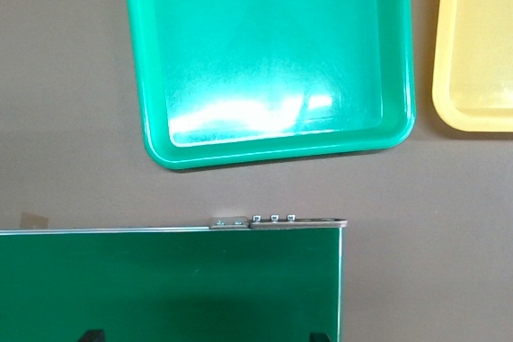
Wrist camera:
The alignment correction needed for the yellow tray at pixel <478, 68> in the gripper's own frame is 247 mm to the right and 179 mm up.
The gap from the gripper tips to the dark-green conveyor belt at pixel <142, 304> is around 149 mm.
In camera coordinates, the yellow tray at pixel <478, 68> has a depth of 329 mm.
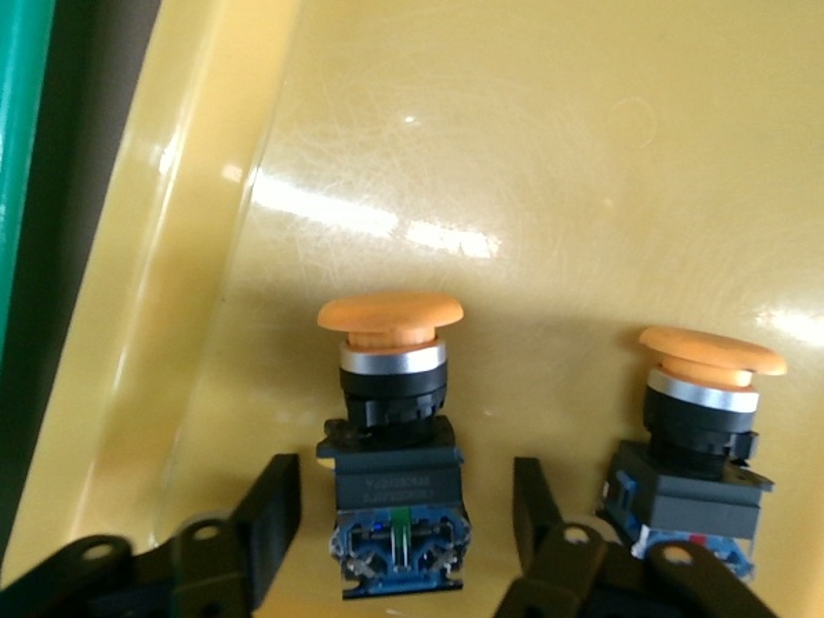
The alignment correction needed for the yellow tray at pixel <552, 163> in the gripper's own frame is 45 mm to the right and 98 mm up.
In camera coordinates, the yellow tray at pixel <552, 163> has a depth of 167 mm.
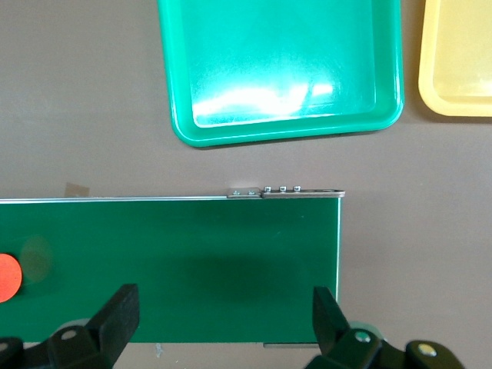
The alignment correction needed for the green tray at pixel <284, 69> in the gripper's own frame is 55 mm to the right and 171 mm up.
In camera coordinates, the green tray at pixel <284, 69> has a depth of 338 mm.
